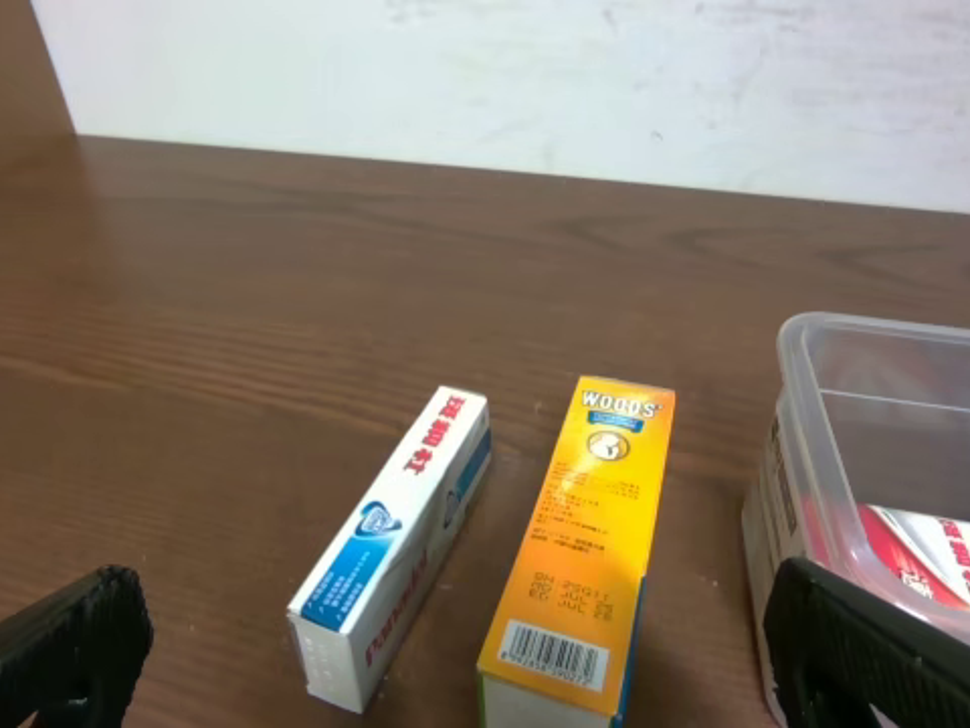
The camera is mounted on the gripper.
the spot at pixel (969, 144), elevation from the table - 59 millimetres
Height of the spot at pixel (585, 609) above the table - 59 millimetres
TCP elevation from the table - 156 millimetres
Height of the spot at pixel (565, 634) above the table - 59 millimetres
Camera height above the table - 242 millimetres
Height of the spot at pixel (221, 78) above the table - 66 millimetres
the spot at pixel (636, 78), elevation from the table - 90 millimetres
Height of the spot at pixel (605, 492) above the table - 59 millimetres
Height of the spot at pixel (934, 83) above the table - 101 millimetres
